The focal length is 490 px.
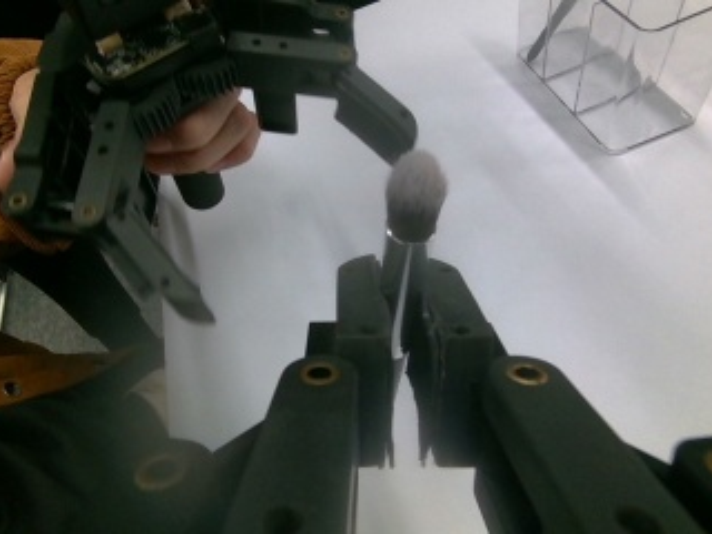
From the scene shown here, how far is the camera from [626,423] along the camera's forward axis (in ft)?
0.730

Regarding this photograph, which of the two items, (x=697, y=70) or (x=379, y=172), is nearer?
(x=697, y=70)

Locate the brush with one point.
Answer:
(412,205)

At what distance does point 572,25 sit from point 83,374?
496 millimetres

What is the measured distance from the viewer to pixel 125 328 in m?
0.545

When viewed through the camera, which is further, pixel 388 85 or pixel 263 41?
pixel 388 85

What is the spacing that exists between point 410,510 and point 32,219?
0.639 feet

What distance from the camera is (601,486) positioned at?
0.050 metres

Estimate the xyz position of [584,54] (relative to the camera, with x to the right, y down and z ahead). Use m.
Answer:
(0.135, -0.126, 0.285)

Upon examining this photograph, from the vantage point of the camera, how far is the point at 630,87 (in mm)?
263

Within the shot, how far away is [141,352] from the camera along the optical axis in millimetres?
515

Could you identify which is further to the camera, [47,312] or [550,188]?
[47,312]

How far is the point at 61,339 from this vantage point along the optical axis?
1265 mm

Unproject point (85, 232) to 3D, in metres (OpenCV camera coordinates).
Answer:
(-0.081, -0.010, 0.143)

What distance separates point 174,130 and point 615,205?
9.54 inches

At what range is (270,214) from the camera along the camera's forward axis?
1.130ft

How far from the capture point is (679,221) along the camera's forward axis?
0.269m

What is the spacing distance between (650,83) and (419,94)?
6.35 inches
